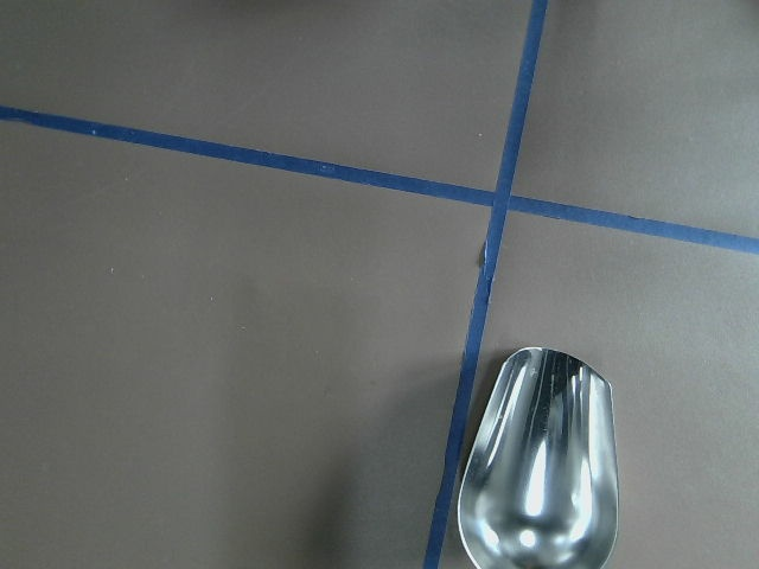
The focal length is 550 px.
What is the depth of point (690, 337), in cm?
36.5
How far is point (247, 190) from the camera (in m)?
0.38
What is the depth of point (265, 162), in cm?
37.9
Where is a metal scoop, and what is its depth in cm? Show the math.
Location: (539, 497)
Edge pixels: (470, 458), (614, 458)
Size in pixels = 614 - 470 = 144 px
True size ≈ 9.1 cm
Depth = focal length · true size / size in pixels = 550 · 9.1 / 144 = 34.8 cm
